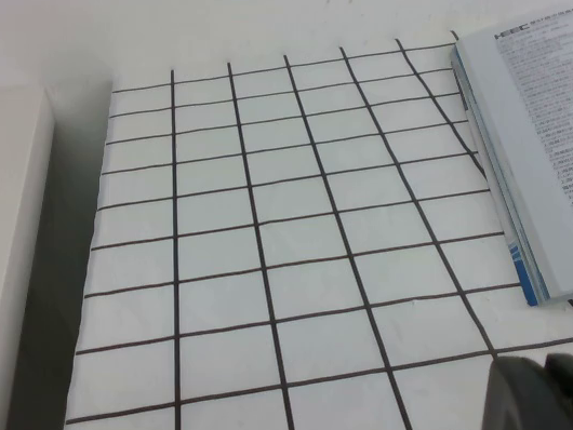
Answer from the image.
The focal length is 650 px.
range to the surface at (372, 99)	0.540 m
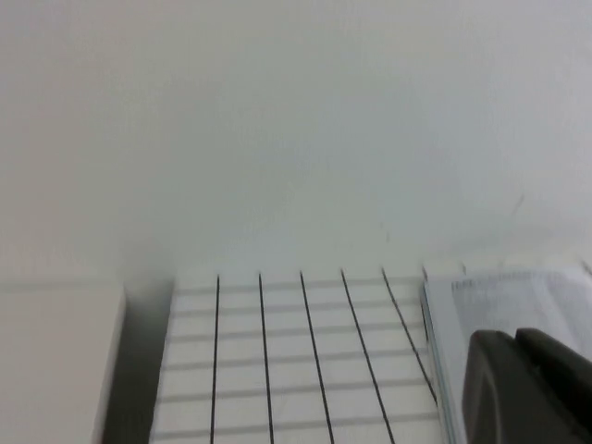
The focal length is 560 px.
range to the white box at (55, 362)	0.577 m
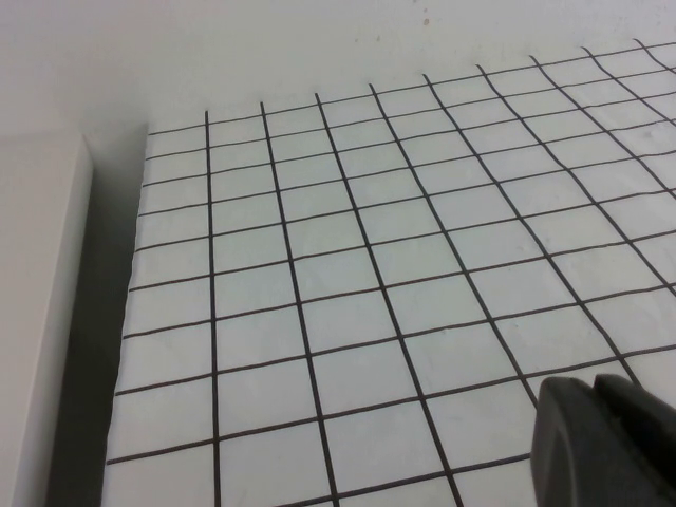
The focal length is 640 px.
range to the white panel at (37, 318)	0.406 m
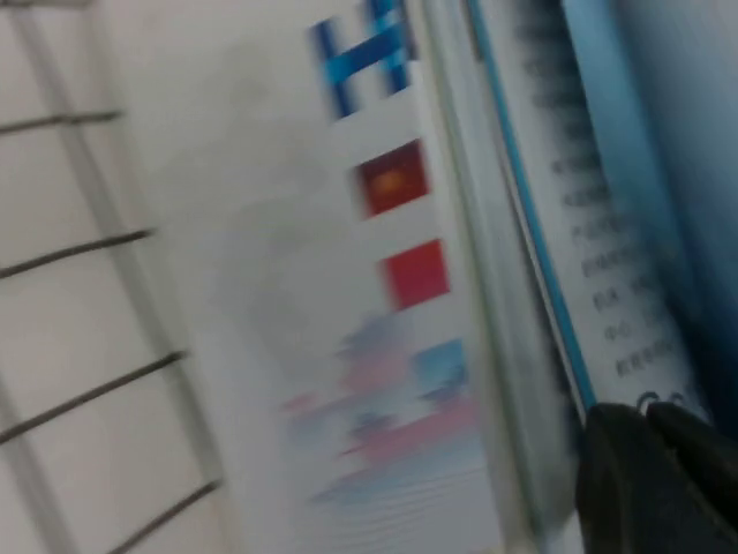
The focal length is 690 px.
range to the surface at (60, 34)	0.286 m
